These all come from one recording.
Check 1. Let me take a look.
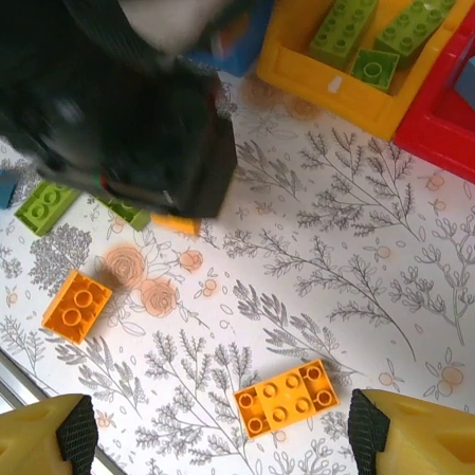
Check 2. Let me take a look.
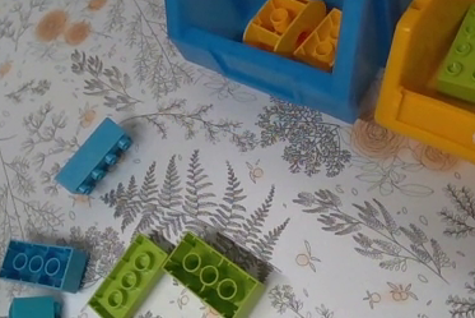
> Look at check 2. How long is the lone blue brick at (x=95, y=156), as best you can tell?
~6.4 cm.
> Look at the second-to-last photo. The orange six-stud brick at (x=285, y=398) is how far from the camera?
~27.0 cm.
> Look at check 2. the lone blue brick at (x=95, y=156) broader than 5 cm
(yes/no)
No.
